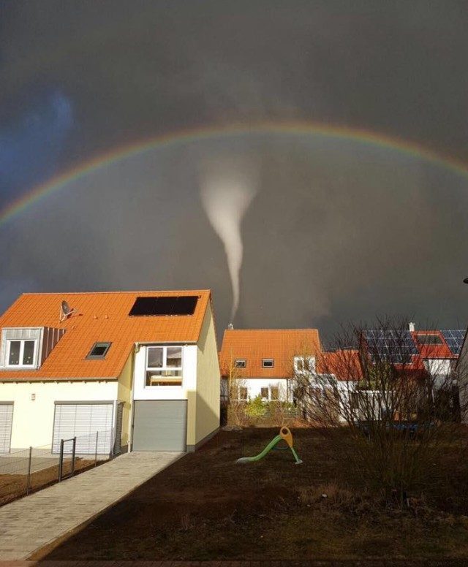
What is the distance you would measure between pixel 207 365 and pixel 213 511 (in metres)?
16.2

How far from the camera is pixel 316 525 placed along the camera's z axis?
9.34 m

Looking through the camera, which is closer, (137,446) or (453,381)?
(453,381)

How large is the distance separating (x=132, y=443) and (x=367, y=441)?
50.1 feet

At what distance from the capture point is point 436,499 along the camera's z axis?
11.1 m

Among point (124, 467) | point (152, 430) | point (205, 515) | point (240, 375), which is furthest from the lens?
point (240, 375)

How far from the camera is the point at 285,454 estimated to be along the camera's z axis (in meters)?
20.2

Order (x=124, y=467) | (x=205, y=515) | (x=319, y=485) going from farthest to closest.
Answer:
(x=124, y=467)
(x=319, y=485)
(x=205, y=515)

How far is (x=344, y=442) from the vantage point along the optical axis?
10.8m

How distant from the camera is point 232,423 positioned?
3244 cm

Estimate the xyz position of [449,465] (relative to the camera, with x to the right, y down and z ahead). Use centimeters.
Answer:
(482, 408, 1110)

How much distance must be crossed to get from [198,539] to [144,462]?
1155 centimetres

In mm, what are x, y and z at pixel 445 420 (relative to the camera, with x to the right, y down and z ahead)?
(4192, 2715, 9820)

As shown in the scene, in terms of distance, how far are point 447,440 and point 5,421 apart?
19220mm

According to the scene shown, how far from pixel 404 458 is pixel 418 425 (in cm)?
73

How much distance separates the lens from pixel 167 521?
9.98 metres

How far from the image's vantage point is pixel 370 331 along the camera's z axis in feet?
38.2

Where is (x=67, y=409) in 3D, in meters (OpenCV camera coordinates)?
(-7.35, 5.58, 21.92)

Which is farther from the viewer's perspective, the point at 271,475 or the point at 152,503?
the point at 271,475

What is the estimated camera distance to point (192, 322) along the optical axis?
82.3 ft

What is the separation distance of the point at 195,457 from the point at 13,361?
10.1 metres

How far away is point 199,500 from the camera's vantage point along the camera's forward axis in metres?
11.8

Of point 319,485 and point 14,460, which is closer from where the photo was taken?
point 319,485
